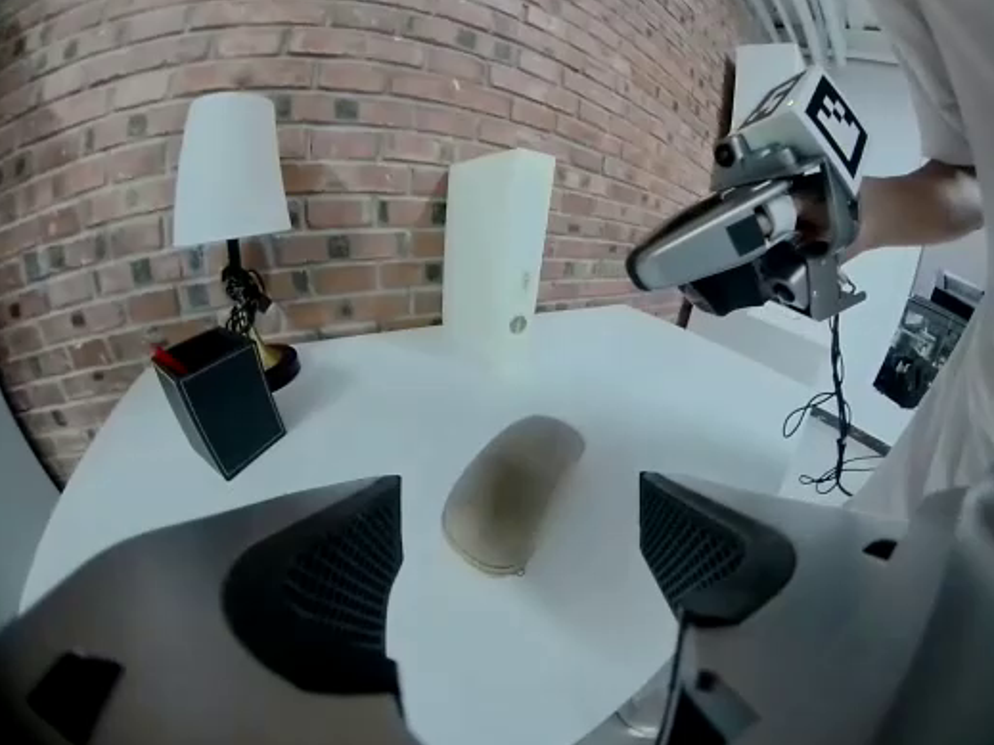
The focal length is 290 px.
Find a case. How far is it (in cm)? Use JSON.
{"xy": [512, 493], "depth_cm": 20.4}
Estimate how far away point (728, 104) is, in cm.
98.1
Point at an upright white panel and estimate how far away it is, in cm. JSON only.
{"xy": [497, 246], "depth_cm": 38.7}
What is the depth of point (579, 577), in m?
0.19
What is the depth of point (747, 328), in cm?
106.5
